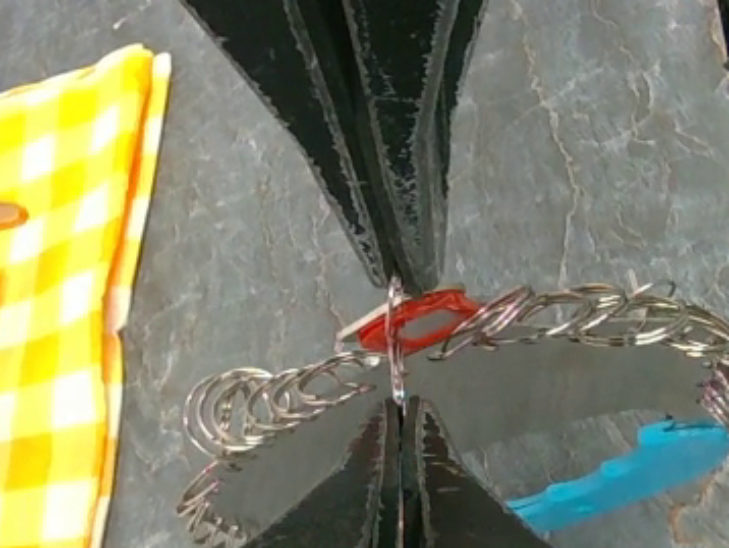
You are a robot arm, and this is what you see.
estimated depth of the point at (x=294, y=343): 34 centimeters
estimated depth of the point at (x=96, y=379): 36 centimeters
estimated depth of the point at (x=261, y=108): 41 centimeters
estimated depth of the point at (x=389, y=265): 14 centimeters
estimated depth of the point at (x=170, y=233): 40 centimeters
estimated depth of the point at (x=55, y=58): 50 centimeters
